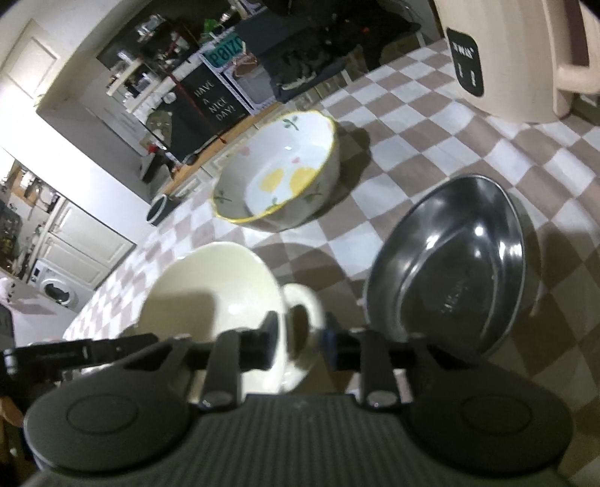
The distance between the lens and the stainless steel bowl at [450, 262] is 0.164 m.
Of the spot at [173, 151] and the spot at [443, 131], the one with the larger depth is the spot at [173, 151].
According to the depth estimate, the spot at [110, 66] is 1.334 m from the camera.
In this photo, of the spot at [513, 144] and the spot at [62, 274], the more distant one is the spot at [62, 274].
